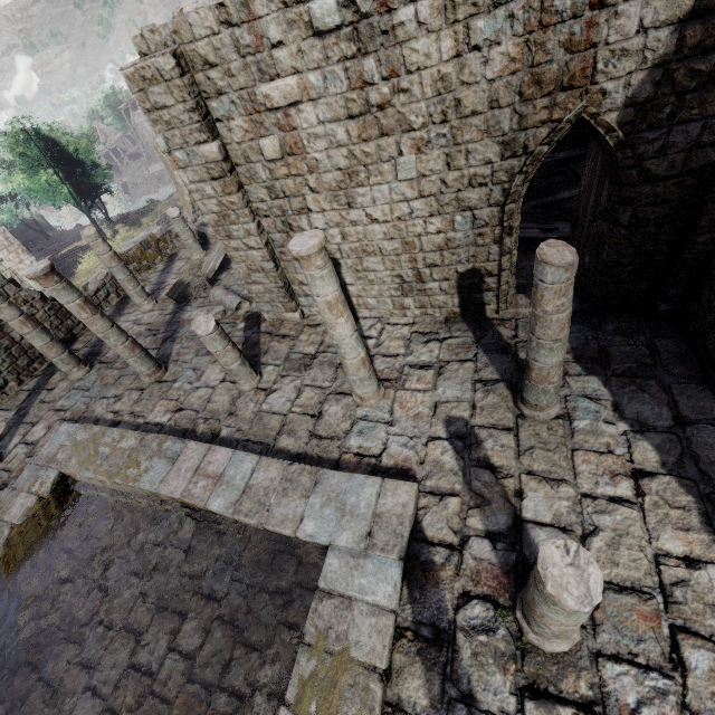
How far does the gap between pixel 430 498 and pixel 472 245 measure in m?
5.33

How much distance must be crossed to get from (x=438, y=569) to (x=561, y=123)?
24.1 ft

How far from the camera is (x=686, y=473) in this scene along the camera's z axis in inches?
215

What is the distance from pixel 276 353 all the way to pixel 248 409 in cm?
193

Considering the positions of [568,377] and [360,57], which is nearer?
[360,57]

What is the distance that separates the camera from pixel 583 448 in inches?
241

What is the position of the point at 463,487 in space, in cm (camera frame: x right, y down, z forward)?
(183, 225, 619)

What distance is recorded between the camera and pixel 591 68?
5285 millimetres

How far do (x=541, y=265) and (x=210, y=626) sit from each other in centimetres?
761

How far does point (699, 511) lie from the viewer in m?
5.10

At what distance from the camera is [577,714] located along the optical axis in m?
4.09

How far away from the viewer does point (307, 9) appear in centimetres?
571

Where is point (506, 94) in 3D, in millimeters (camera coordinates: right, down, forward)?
(2417, -4263, 5793)

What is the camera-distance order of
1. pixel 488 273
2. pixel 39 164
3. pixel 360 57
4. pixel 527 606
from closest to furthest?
pixel 527 606 → pixel 360 57 → pixel 488 273 → pixel 39 164

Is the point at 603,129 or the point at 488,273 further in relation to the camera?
the point at 488,273

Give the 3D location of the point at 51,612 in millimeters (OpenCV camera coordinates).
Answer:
(-5909, 4937, 6914)

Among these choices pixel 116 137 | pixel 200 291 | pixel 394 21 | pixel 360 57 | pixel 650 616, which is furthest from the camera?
pixel 116 137

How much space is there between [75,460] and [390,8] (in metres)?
11.3

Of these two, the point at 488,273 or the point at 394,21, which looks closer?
the point at 394,21

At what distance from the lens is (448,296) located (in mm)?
9016

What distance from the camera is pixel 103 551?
752 centimetres

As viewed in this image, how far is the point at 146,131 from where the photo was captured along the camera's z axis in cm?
6594

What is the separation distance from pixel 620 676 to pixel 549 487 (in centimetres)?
230
